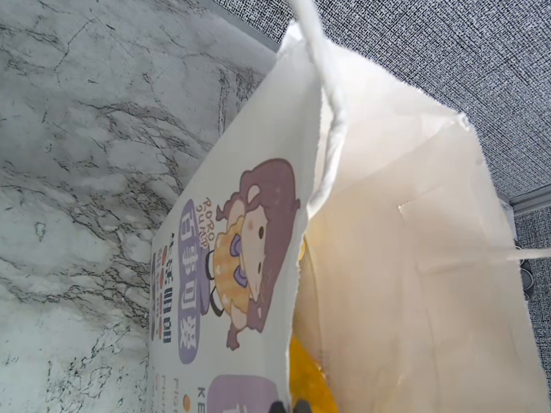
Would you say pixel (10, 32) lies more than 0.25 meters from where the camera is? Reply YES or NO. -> YES.
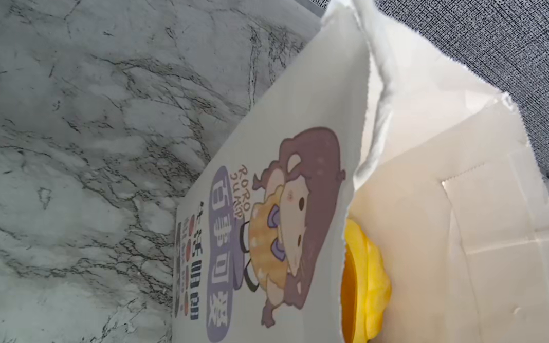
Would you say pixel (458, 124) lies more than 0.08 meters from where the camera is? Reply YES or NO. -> YES.
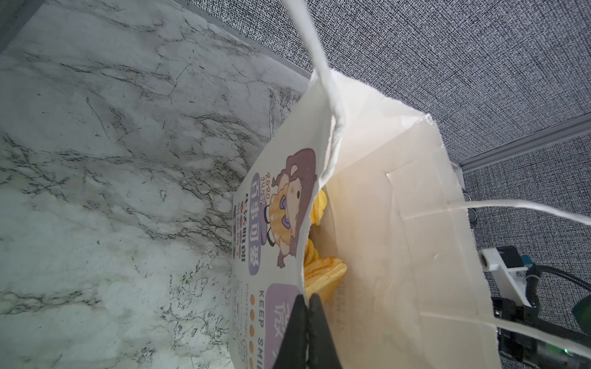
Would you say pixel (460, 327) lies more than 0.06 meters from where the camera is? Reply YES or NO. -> YES.
